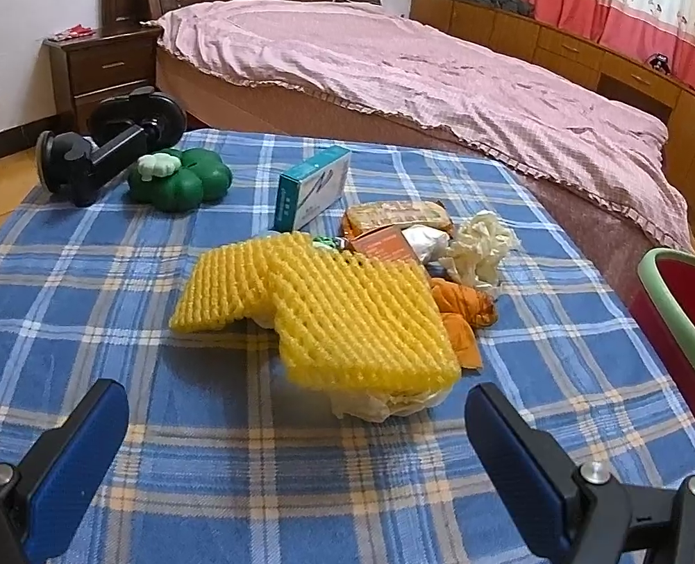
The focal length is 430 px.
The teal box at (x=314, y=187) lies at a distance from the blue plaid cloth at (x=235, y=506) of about 24.3 centimetres.
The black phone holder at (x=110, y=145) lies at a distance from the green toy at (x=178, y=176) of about 8.2 centimetres.
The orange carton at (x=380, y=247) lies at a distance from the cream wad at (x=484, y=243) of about 10.5 centimetres.
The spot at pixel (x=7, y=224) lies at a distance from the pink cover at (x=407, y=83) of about 100.9 centimetres.
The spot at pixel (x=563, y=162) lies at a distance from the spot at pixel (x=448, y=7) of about 286.5 centimetres.
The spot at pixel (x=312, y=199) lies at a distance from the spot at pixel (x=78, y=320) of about 20.2 centimetres.
